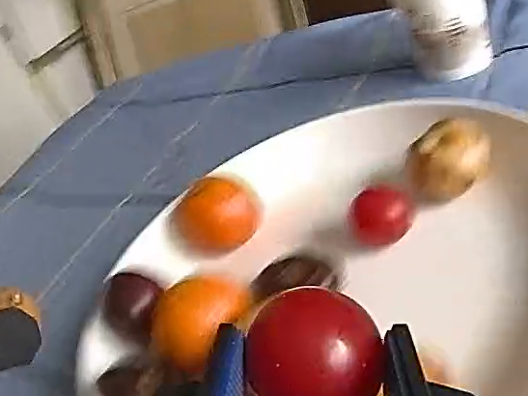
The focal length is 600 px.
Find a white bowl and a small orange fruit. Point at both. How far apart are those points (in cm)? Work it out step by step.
White bowl: at (502, 276), depth ≈ 25.9 cm
Small orange fruit: at (191, 311), depth ≈ 25.6 cm
Gap in the image plane ≈ 14.0 cm
Depth gap = 25.9 - 25.6 = 0.3 cm
Distance = sqrt(gap in the image plane^2 + depth gap^2) = sqrt(14.0^2 + 0.3^2) = 14.0 cm
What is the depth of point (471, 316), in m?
0.250
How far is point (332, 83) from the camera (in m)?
0.502
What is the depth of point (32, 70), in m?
1.461
